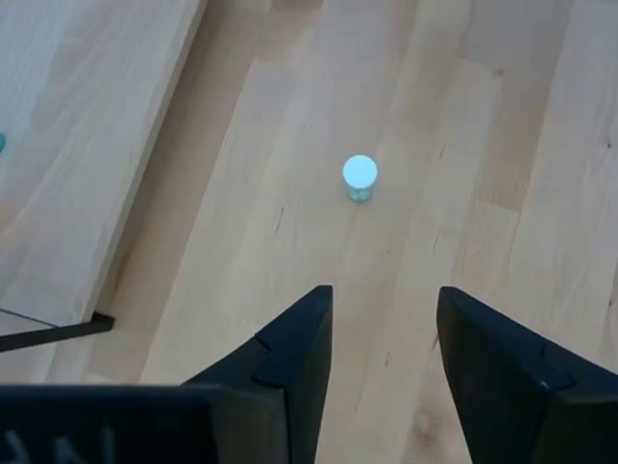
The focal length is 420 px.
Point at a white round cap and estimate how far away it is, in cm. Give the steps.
Position in the image: (361, 166)
Edge pixels: (343, 172), (377, 172)
Size in the image = 377 - 343 = 34 px
True size ≈ 2.7 cm
Distance = focal length × true size / size in the image = 420 × 2.7 / 34 = 33.4 cm
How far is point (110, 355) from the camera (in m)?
0.367
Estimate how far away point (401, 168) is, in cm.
38.6
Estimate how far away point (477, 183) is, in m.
0.383
